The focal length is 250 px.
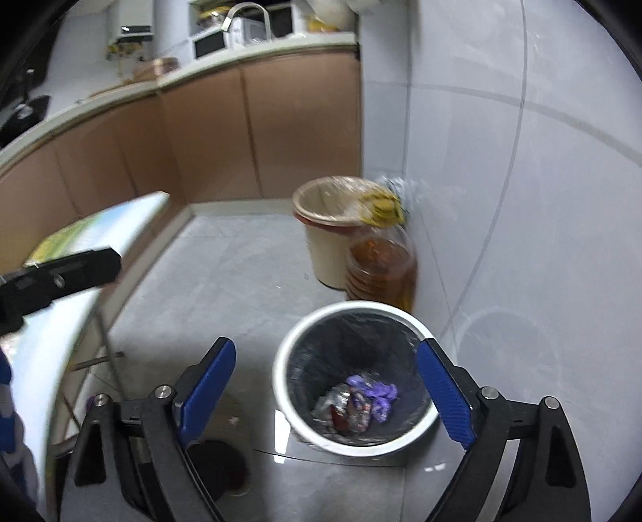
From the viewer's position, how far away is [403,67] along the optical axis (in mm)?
508

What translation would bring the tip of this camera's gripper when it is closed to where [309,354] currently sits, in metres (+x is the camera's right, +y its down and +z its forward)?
(-0.028, 0.094, 0.256)

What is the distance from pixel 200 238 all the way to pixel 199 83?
0.724m

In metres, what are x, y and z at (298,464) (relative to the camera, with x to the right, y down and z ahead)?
(-0.059, 0.413, 0.416)

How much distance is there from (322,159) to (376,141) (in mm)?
296

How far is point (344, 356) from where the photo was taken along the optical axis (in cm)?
45.3

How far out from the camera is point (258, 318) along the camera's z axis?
0.717m

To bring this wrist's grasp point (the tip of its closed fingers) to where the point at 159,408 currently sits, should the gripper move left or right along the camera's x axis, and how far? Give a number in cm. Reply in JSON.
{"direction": "left", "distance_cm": 5.3}

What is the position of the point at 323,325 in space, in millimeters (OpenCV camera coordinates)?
(-5, 84, 398)

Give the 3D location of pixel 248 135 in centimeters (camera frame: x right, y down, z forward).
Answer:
(-32.5, -57.8, 88.3)

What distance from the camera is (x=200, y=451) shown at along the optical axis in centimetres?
39.6

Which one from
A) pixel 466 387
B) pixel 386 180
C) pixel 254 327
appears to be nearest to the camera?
pixel 466 387

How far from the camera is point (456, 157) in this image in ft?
0.988

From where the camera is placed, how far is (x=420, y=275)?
0.542 m

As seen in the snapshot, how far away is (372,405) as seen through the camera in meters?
0.422

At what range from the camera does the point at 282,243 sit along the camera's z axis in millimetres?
980

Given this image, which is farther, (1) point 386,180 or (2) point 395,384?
(1) point 386,180

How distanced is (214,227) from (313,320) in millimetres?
946

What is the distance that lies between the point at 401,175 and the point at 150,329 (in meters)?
1.012

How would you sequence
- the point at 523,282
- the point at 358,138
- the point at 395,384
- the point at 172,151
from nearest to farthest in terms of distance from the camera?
1. the point at 523,282
2. the point at 395,384
3. the point at 358,138
4. the point at 172,151

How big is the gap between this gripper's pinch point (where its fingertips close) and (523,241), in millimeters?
182

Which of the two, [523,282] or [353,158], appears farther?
[353,158]

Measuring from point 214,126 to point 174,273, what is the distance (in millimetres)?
654

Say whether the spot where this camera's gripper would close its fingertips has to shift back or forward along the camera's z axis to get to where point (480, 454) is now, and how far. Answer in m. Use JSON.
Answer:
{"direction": "back", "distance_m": 0.088}

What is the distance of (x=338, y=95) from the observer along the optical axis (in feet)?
2.429

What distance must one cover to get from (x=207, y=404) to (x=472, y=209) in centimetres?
32.4

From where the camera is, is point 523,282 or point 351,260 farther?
point 351,260
